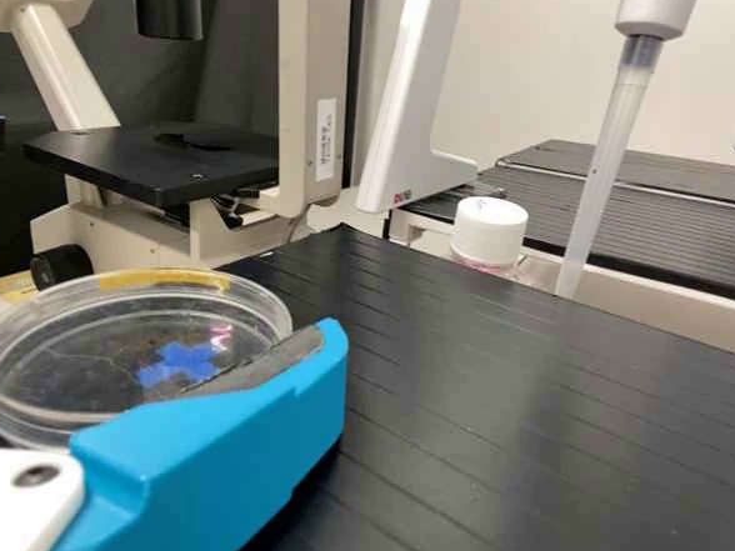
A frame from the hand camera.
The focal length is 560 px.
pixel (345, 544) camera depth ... 15.0 cm
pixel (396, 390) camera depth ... 21.5 cm
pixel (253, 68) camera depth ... 112.4 cm
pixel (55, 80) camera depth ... 54.0 cm
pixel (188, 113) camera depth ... 103.4 cm
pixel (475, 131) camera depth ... 115.2 cm
